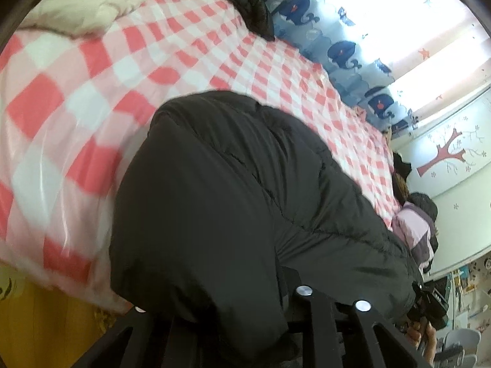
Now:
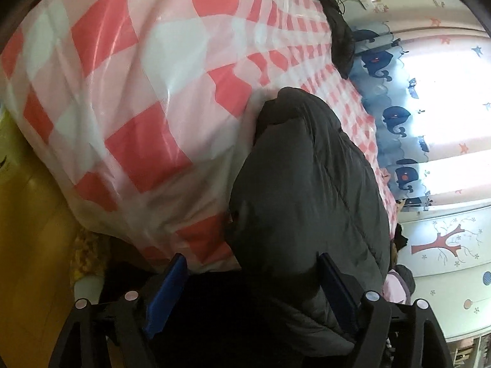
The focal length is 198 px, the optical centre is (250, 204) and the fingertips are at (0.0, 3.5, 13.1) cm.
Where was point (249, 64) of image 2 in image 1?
[116, 118]
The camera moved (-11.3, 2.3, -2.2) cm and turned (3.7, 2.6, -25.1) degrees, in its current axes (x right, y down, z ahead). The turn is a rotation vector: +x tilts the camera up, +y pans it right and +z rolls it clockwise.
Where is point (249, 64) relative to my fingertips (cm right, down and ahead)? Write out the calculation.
Match in image 1: (116, 118)
Lens distortion: too large to triangulate
Estimated depth ≈ 20.7 cm
Right of the camera ≈ -0.1 cm
Down from the camera ≈ -17.9 cm
Offset = (right, down, depth) - fingertips = (-0.1, -17.9, 20.7) - (0.0, 3.5, 13.1) = (-0.1, -21.4, 7.6) cm
Between the fingers? no
